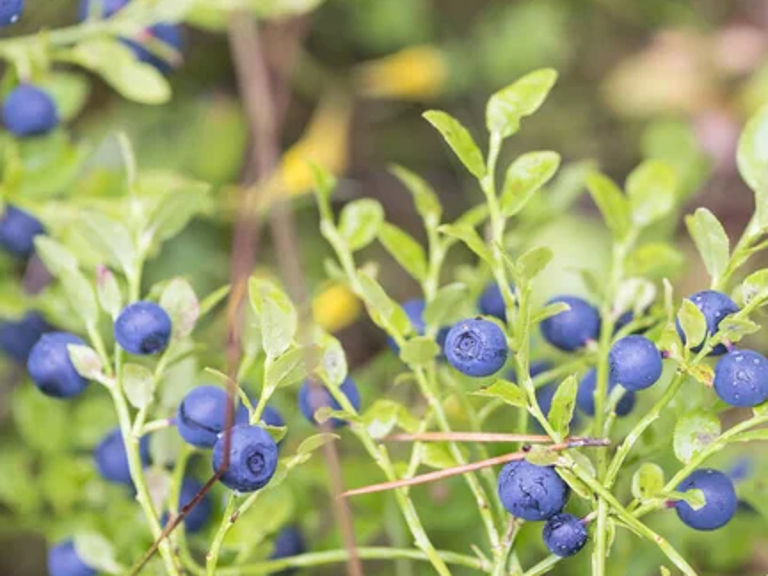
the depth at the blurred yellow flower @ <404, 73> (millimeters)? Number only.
354

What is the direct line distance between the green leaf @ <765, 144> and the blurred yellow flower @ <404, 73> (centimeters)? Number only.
14.9

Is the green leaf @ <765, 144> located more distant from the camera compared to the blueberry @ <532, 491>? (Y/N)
Y

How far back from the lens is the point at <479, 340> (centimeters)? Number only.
19.1

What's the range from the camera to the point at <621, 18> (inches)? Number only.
15.1

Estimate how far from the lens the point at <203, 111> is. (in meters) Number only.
0.329

